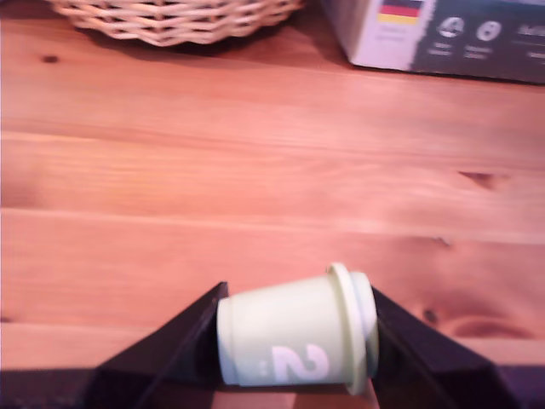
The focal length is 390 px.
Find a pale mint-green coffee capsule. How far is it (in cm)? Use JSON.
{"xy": [294, 333], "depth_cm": 10.2}
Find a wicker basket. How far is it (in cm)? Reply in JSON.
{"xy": [170, 17], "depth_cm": 22.5}
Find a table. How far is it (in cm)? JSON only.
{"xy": [255, 170], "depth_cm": 18.8}
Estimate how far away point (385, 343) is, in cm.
9.9
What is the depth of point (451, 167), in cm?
20.8
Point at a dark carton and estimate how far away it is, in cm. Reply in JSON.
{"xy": [451, 38], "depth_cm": 25.4}
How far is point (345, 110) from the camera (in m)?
0.23
